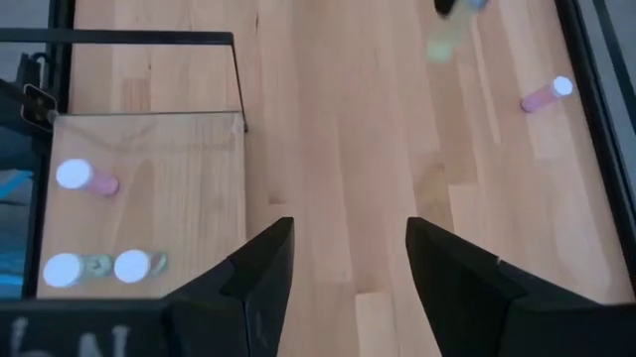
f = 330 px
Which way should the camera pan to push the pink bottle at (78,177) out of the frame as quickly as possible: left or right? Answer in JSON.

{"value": "right"}

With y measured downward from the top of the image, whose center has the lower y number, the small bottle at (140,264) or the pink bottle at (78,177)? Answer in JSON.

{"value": "the pink bottle"}

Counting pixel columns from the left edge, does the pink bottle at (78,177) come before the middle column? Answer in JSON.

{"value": "yes"}

